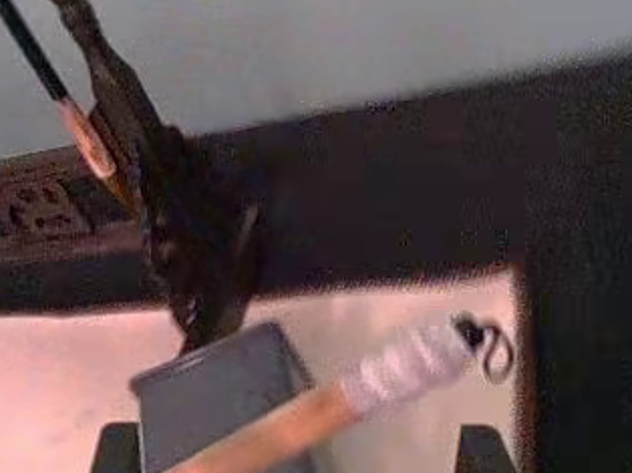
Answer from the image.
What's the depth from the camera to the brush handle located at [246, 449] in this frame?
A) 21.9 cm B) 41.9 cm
A) 21.9 cm

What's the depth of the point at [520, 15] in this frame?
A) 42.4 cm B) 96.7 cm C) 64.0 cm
A) 42.4 cm

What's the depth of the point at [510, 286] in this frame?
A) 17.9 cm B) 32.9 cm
B) 32.9 cm

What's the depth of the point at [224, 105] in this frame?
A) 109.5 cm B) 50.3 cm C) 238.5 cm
B) 50.3 cm

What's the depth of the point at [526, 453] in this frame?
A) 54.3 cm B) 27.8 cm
B) 27.8 cm

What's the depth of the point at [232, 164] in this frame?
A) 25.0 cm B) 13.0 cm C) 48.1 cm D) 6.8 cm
C) 48.1 cm

